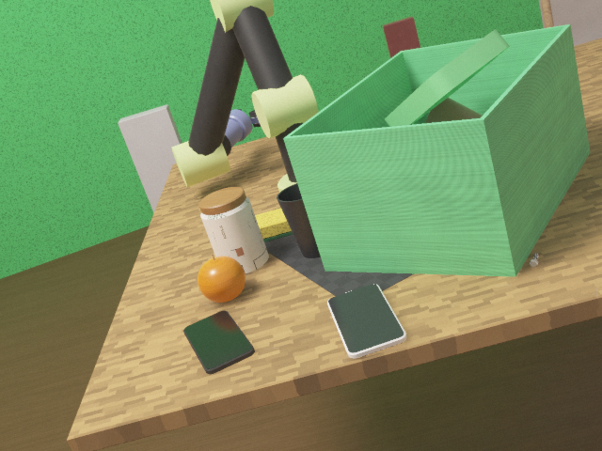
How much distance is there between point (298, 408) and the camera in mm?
2192

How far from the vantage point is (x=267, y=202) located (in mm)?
1528

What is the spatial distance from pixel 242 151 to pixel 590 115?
824 mm

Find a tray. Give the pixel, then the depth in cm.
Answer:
(448,80), 109.1 cm

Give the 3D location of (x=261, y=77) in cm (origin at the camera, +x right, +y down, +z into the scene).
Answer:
(-7.4, -27.4, 142.5)

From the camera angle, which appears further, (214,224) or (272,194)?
(272,194)

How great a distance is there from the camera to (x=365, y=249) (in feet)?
3.671

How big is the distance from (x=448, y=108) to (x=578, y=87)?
0.207m

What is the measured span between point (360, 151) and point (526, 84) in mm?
243

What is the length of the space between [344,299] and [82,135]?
2958 millimetres

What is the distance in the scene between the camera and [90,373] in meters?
2.730

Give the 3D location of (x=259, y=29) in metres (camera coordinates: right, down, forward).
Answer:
(-0.077, -0.362, 1.424)

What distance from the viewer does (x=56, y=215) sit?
385.1 cm

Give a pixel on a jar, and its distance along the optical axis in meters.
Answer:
[233,227], 1.213 meters

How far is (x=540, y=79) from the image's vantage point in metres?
1.092

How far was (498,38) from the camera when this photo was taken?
1143 mm

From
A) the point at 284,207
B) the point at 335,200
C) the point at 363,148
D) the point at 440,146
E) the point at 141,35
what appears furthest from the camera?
the point at 141,35

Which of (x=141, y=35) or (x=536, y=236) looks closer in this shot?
(x=536, y=236)

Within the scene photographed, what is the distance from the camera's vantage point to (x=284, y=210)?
1.206m
